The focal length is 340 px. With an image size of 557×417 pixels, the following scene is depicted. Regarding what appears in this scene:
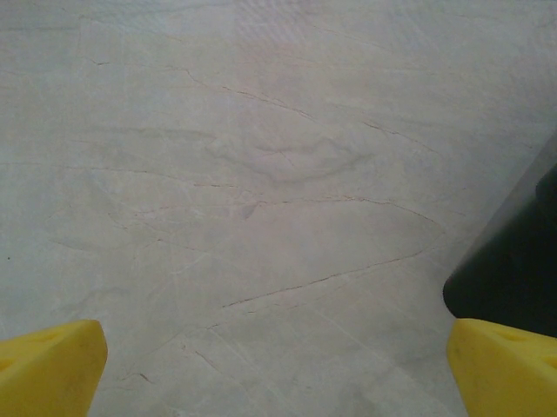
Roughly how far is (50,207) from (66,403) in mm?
132

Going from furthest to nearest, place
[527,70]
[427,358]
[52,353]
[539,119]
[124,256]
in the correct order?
[527,70]
[539,119]
[124,256]
[427,358]
[52,353]

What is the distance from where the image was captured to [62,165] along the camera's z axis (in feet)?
0.642

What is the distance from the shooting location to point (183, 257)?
16.3 centimetres

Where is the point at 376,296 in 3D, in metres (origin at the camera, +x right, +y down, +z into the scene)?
(0.047, 0.040, 0.155)

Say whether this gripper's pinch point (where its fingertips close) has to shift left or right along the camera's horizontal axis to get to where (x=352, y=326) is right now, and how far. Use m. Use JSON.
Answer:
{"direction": "right", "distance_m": 0.033}

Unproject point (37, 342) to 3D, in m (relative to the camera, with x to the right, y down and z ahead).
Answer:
(-0.054, 0.030, 0.077)

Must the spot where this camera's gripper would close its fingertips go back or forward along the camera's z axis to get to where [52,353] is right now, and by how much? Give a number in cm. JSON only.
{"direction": "back", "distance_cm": 2.0}

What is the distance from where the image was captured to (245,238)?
0.171 meters

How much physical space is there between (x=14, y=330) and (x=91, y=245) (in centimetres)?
4.6

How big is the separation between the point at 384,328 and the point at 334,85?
0.174 meters

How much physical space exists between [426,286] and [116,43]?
28.6 cm

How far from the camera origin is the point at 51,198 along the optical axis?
0.596 ft

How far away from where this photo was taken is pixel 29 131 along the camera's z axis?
212mm

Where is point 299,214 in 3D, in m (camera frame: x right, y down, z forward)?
(0.014, 0.002, 0.180)

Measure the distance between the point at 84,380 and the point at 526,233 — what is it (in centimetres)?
13.6

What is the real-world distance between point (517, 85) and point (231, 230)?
9.66 inches

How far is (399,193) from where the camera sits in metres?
0.191

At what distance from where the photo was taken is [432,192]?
0.628 ft

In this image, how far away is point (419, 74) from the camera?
0.260 metres

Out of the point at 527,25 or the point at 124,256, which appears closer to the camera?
the point at 124,256

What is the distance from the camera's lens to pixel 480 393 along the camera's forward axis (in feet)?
0.260

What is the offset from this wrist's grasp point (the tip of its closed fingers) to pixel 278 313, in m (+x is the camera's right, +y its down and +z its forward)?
(0.002, 0.010, 0.056)

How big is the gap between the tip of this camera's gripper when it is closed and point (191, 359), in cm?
6.1

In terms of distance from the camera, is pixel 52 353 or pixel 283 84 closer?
pixel 52 353

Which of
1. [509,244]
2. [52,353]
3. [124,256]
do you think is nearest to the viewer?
[52,353]

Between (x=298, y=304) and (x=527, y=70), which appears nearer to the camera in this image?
(x=298, y=304)
